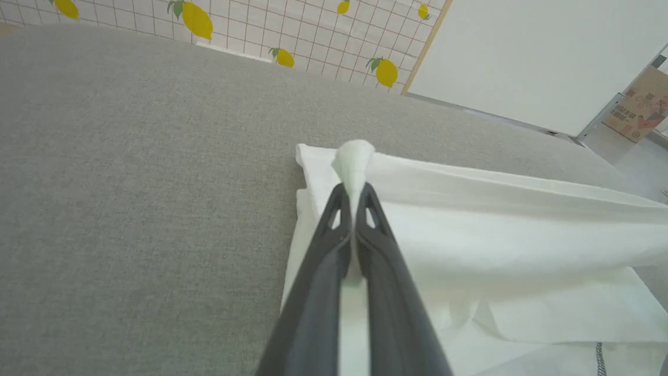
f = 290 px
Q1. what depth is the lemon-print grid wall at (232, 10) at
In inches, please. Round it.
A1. 31 inches

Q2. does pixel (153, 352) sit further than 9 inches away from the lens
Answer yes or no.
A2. no

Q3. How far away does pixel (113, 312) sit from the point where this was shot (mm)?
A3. 167 millimetres

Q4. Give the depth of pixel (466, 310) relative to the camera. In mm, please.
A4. 226 millimetres

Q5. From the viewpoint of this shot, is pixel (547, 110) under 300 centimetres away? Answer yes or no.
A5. yes

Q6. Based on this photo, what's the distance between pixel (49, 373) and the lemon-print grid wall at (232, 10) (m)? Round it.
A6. 0.90 metres

